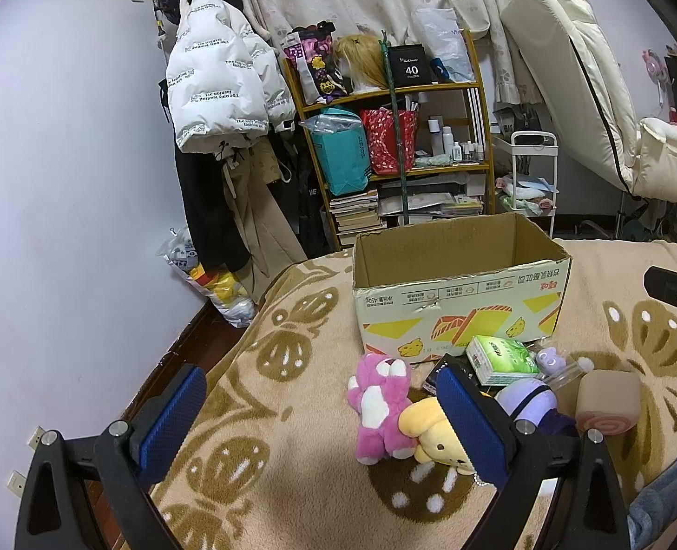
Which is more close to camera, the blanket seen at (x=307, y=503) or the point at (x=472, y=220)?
the blanket seen at (x=307, y=503)
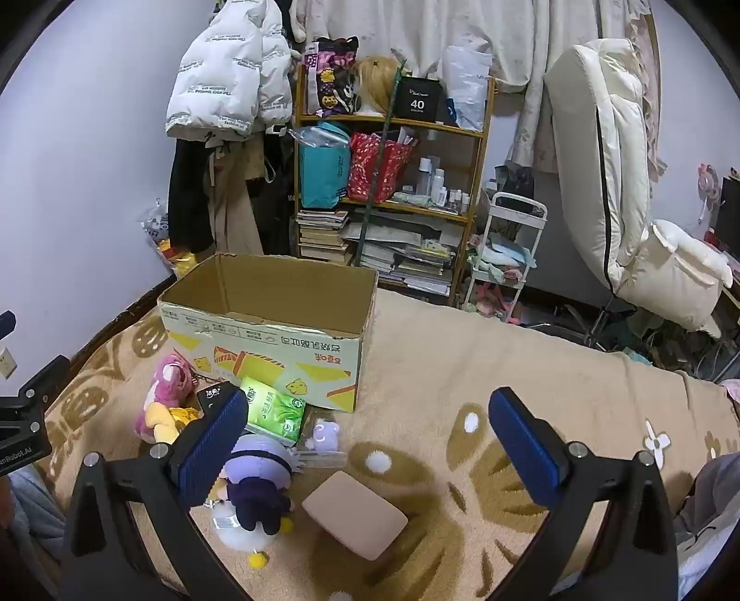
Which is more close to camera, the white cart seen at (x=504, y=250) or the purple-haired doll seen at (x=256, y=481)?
the purple-haired doll
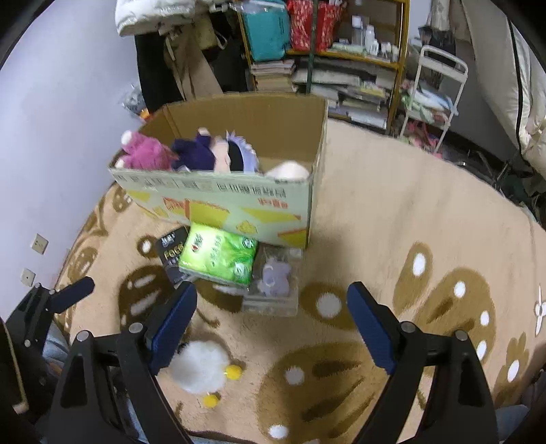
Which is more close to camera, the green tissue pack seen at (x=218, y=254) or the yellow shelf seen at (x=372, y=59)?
the green tissue pack
